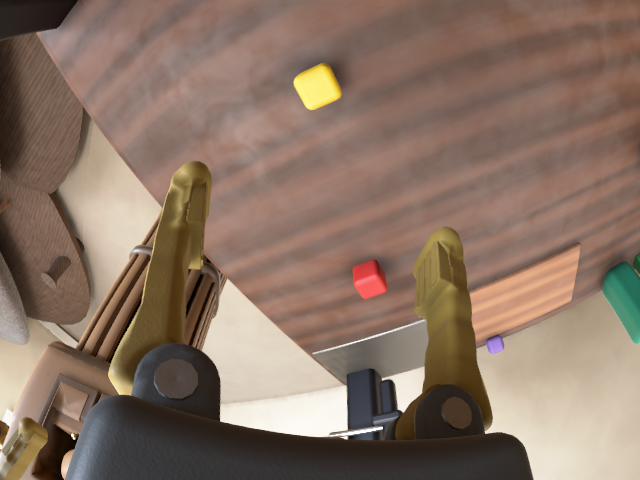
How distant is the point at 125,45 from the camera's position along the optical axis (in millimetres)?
208

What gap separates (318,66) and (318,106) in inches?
1.31

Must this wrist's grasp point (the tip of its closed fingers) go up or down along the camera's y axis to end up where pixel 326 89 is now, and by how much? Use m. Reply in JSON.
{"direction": "up", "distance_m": 0.109}

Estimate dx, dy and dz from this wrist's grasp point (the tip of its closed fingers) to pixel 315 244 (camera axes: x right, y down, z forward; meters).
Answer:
(-0.006, 0.015, 0.218)

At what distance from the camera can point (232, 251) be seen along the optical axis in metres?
0.364

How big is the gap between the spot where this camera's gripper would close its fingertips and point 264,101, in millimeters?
174

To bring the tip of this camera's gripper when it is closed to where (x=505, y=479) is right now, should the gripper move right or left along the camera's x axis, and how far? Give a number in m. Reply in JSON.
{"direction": "right", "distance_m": 0.034}

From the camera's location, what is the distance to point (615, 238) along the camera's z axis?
33.0 centimetres

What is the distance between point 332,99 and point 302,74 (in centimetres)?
3.2

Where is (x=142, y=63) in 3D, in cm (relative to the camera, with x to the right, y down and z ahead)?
(-17.3, -17.2, 22.2)

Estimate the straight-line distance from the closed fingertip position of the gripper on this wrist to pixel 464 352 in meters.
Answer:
0.083

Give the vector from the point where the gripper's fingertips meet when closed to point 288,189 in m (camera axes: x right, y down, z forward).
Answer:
(-0.034, -0.043, 0.174)

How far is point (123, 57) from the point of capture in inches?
8.50

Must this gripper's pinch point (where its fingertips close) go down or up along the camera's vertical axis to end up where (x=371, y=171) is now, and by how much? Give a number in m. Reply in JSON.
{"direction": "up", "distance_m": 0.059}

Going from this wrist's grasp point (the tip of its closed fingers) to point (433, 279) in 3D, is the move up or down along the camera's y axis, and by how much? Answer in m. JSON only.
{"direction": "down", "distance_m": 0.025}

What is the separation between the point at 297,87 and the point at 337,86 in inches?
1.25

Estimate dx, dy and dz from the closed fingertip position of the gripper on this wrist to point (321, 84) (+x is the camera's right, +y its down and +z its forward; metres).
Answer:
(0.000, -0.112, 0.079)

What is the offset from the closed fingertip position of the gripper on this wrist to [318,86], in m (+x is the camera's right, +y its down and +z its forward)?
(-0.002, -0.111, 0.080)

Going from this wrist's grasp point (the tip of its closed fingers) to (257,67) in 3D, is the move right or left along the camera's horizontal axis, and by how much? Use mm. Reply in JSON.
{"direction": "left", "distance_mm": 56}

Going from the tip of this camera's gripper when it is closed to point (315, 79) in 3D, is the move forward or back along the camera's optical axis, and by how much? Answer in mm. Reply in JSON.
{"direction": "forward", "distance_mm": 77}
